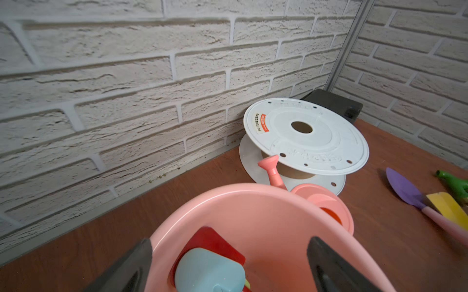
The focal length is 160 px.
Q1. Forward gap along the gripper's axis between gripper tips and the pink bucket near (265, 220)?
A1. 3.2 inches

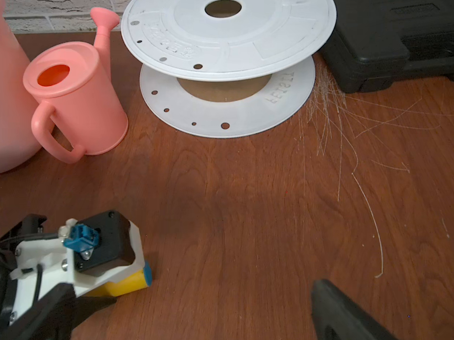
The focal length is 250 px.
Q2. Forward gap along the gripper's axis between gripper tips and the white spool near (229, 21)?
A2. 12.9 inches

